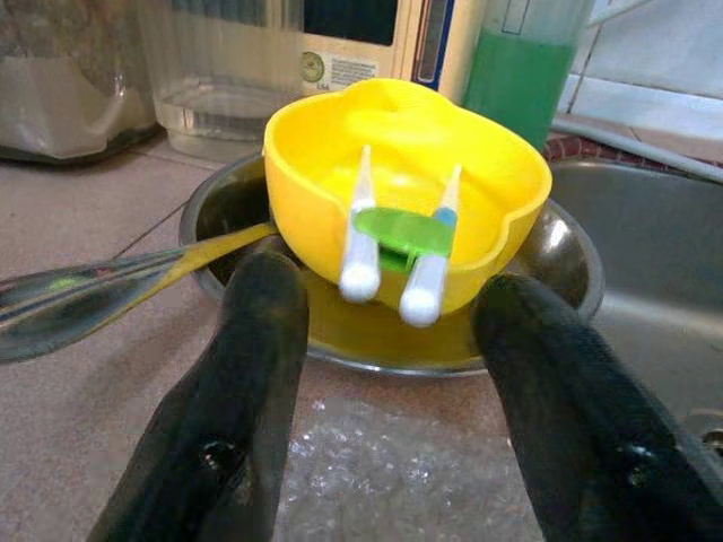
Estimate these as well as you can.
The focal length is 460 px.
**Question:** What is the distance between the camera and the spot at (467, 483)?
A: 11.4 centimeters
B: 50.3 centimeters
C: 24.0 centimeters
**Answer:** A

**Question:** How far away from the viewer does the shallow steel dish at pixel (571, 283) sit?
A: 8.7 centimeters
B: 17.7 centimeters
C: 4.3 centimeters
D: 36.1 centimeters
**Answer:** B

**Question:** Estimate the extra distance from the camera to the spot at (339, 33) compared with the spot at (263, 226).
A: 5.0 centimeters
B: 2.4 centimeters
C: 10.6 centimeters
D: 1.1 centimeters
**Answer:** C

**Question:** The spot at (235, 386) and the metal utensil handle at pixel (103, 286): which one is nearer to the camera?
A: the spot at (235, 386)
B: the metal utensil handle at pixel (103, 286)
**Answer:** A

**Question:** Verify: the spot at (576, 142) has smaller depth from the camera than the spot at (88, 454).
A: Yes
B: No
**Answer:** B

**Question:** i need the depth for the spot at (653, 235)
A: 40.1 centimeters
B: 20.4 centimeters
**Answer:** A

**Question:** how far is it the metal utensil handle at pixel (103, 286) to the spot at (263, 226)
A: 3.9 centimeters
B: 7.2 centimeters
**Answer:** B

